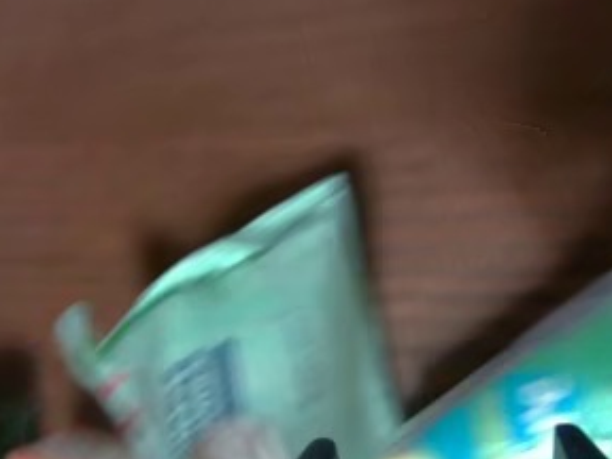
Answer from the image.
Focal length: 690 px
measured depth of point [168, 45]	19.3 centimeters
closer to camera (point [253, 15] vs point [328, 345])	point [328, 345]
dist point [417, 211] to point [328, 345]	4.1 centimeters
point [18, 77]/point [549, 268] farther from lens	point [18, 77]
